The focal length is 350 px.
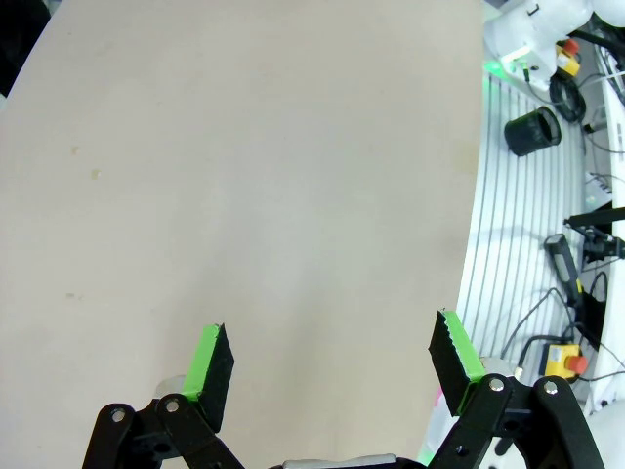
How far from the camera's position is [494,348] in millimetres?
589

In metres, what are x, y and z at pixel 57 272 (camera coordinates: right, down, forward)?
(-0.262, 0.033, 0.297)

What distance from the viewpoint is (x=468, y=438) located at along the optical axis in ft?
0.231

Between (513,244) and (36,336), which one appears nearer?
(36,336)

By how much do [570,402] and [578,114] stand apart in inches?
38.69

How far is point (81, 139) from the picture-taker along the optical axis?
314 millimetres

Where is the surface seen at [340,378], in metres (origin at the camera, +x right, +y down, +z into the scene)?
(0.031, 0.151, 0.366)

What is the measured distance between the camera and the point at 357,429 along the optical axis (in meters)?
0.365

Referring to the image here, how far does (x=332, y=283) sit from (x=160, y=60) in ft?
1.046

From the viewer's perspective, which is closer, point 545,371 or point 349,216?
point 349,216

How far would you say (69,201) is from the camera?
307mm

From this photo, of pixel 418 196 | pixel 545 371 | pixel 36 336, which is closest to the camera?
pixel 36 336

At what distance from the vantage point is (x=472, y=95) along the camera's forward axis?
454mm

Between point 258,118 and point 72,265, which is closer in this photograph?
point 72,265

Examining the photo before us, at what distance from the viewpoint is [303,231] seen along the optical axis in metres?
0.369

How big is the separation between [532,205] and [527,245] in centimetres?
8.9

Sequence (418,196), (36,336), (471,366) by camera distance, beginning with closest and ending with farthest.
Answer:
(471,366), (36,336), (418,196)

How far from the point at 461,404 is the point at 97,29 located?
0.493 meters

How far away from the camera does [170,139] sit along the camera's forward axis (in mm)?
340

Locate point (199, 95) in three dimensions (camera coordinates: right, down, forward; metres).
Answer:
(-0.123, -0.158, 0.352)

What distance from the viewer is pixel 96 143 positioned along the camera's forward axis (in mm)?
318

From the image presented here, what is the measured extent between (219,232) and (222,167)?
67 millimetres

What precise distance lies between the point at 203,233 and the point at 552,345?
2.315 ft
